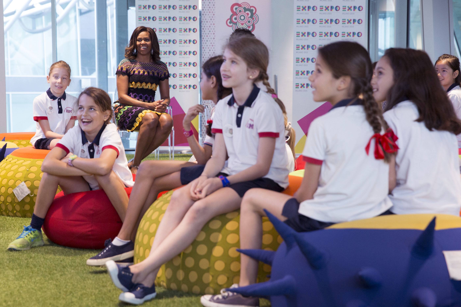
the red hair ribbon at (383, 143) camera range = 265 cm
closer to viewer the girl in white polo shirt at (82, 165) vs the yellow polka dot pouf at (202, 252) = the yellow polka dot pouf
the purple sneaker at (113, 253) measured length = 25 cm
